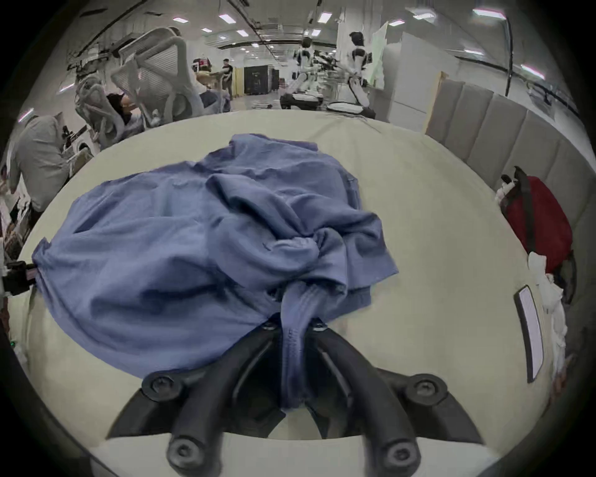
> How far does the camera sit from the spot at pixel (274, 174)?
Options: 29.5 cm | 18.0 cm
18.0 cm
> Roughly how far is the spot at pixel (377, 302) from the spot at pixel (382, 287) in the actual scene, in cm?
1.3 cm
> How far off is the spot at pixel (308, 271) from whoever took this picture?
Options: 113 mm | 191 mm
113 mm
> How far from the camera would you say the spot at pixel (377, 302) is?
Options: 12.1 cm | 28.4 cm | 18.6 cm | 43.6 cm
12.1 cm
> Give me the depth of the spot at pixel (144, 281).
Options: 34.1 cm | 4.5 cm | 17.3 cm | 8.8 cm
8.8 cm
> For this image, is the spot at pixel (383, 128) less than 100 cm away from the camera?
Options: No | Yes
Yes
